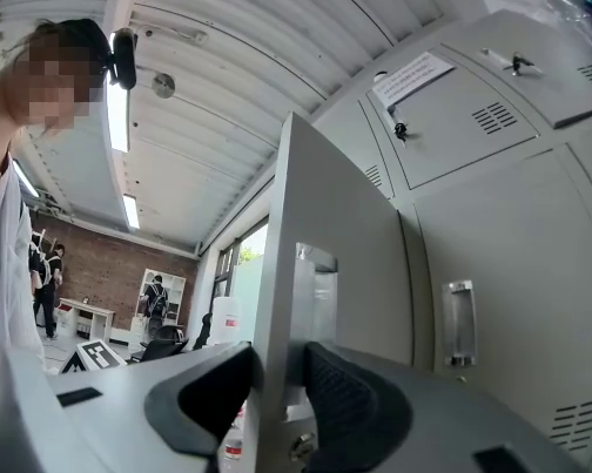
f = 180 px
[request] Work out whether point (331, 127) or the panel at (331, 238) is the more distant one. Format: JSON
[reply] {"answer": "point (331, 127)"}
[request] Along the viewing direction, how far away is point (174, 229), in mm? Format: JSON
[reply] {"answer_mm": 3537}
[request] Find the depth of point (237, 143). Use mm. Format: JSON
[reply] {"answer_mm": 1823}
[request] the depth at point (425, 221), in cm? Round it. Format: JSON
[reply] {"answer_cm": 26}
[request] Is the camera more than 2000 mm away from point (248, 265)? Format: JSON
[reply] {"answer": true}
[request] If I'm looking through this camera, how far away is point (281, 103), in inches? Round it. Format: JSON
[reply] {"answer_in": 57}
